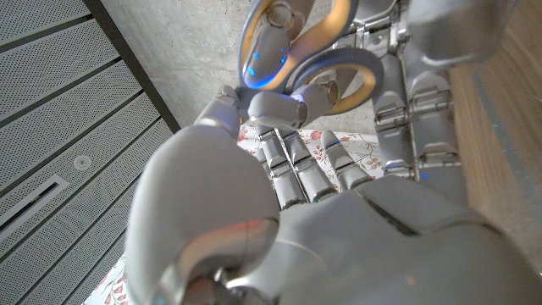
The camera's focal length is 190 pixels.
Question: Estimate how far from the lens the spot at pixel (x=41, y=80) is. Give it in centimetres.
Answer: About 82.7 centimeters

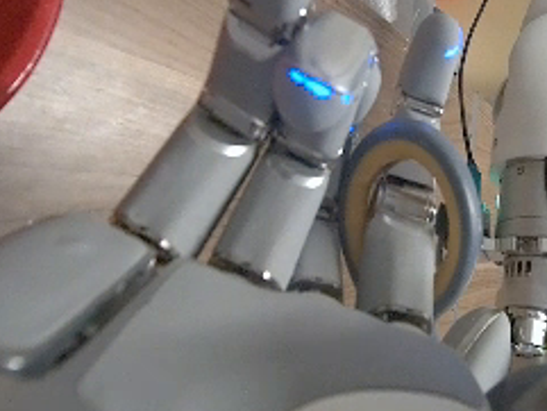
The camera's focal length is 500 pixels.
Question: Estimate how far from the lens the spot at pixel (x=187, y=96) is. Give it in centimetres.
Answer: About 29.0 centimeters

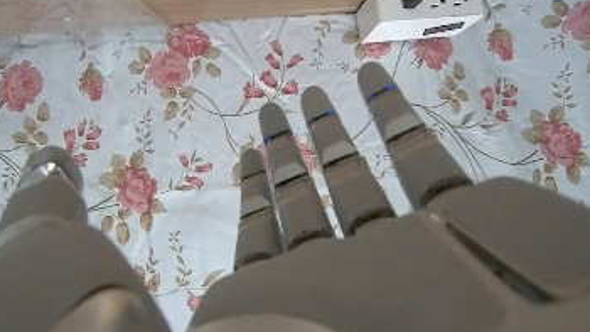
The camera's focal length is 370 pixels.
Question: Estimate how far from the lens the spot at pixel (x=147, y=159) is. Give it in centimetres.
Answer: About 49.7 centimeters

